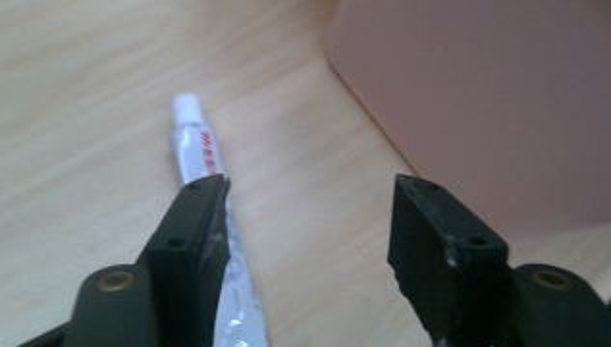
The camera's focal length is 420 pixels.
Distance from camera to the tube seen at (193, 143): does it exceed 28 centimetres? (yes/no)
no
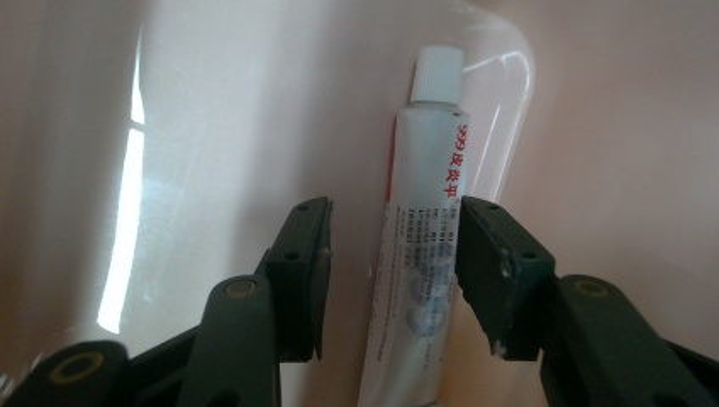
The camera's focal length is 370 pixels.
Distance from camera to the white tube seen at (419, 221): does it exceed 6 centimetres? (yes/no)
yes
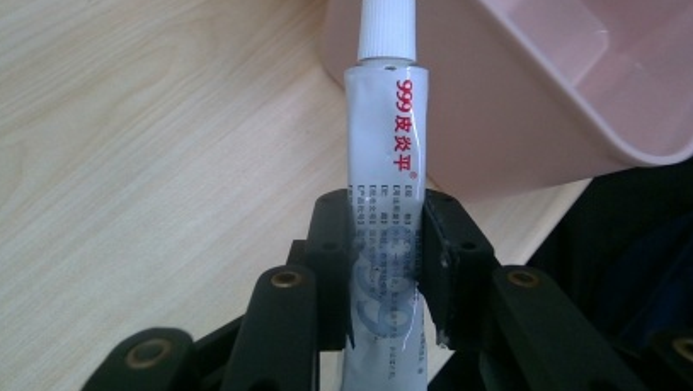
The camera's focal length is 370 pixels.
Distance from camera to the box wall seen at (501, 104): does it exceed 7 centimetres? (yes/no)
yes
